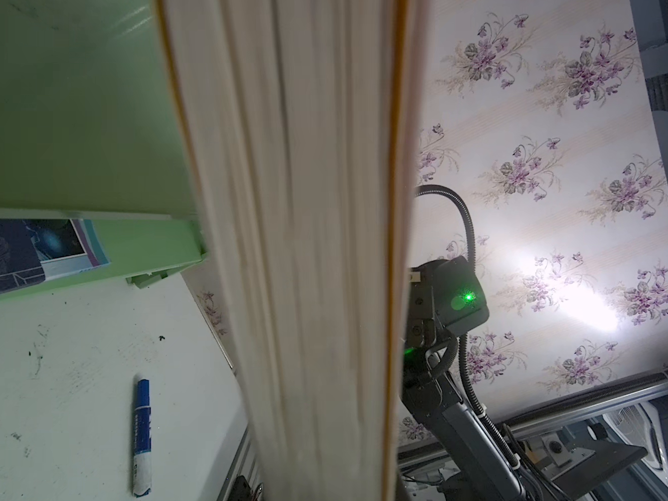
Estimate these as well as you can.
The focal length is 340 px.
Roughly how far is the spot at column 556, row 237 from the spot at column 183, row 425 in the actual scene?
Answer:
~767 millimeters.
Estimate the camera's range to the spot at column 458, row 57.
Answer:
~625 millimeters.
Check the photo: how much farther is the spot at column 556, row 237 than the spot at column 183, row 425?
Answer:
~168 millimeters.
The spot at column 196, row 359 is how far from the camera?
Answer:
~613 millimeters.
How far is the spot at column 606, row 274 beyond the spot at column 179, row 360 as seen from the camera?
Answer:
~137 millimeters.
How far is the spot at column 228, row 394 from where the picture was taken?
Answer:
~666 millimeters.
